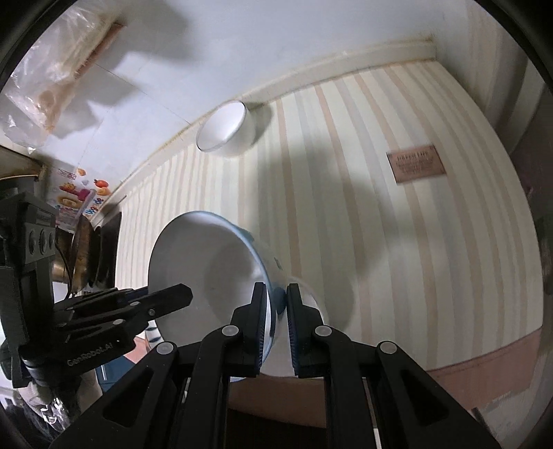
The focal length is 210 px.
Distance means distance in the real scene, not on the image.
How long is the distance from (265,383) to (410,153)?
0.362 meters

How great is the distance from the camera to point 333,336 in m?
0.071

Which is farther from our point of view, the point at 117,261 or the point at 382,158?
the point at 117,261

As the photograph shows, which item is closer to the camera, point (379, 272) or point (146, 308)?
point (146, 308)

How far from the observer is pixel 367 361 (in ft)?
0.201

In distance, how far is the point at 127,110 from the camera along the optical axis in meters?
0.317

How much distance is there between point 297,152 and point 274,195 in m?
0.074

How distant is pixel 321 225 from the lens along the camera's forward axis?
26.0 centimetres

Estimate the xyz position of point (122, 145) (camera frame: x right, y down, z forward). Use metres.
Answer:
(-0.407, -0.233, 0.413)

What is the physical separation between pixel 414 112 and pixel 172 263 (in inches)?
13.80

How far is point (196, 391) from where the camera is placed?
4.4 cm

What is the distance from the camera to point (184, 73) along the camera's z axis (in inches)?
10.98

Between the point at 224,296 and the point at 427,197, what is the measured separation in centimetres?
24.1

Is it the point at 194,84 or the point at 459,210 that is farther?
the point at 194,84

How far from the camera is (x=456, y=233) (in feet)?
0.582

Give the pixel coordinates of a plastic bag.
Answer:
(44, 93)

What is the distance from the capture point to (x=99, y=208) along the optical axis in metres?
0.678

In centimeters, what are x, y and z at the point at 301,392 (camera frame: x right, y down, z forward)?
(3.1, 20.3, 21.9)
